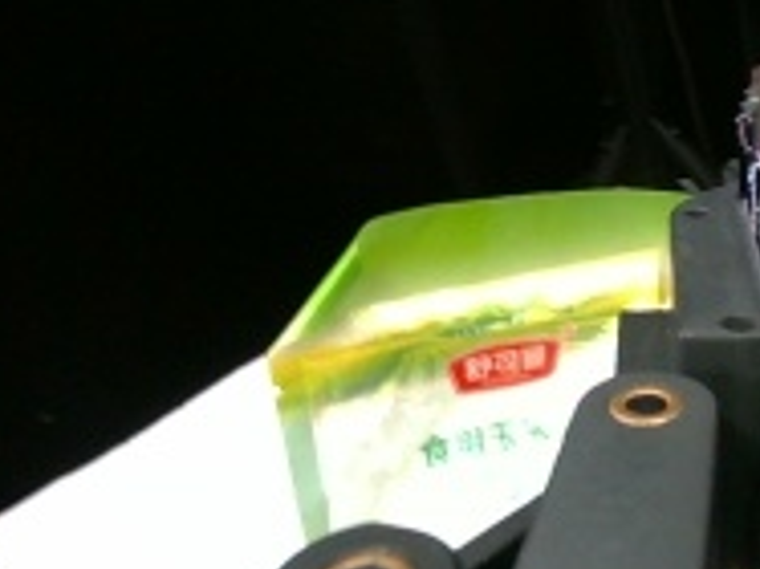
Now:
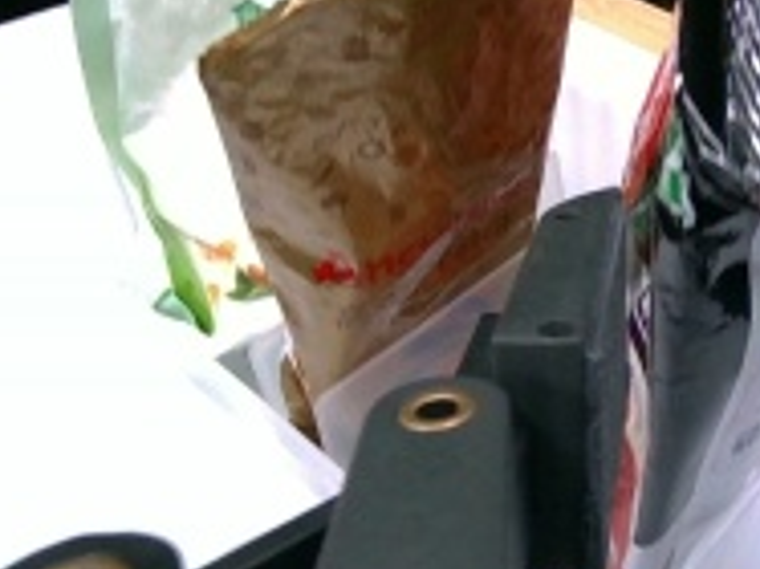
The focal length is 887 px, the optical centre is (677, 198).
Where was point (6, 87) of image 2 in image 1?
[212, 458]
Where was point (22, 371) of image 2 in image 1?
out of view
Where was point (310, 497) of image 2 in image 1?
out of view
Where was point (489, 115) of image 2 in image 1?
out of view
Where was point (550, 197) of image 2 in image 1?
hidden
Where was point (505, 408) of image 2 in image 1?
on the gripper
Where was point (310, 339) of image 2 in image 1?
out of view
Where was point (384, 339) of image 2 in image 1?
out of view
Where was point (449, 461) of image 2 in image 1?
on the gripper
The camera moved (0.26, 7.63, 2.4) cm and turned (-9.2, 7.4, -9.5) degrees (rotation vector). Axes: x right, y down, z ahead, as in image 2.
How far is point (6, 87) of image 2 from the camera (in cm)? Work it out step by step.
Match in image 1: (212, 458)
Lens distortion: too large to triangulate
Estimated depth ≈ 45.0 cm
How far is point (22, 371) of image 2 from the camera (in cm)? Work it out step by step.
Match in image 1: out of view, so can't triangulate
Estimated depth ≈ 31.7 cm
